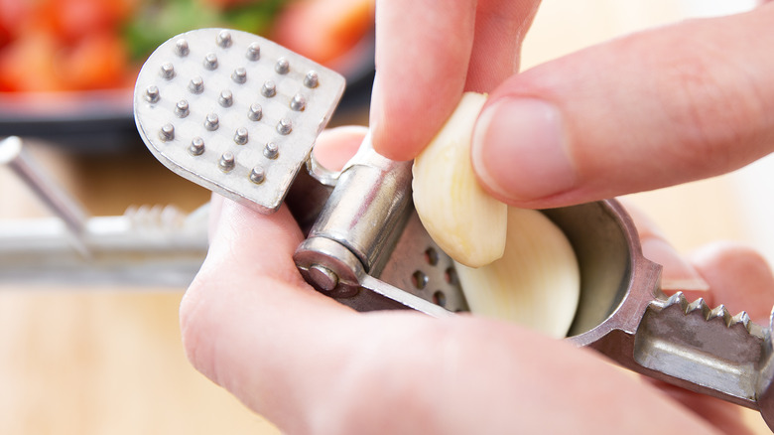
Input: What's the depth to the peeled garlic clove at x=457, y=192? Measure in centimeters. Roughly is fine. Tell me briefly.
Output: 18 cm, roughly.
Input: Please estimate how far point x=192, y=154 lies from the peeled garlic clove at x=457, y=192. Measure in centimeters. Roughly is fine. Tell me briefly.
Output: Estimated: 4 cm.
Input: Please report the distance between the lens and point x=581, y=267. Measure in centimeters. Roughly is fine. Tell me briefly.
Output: Maybe 20 cm.
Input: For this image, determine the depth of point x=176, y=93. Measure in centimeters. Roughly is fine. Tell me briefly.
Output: Roughly 19 cm from the viewpoint.
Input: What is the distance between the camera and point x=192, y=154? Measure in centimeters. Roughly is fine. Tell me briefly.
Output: I'd say 18 cm.
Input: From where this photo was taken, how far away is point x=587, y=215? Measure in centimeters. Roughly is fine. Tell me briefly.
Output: 20 cm from the camera.
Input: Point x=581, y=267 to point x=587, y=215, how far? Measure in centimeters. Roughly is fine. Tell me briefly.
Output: I get 1 cm.
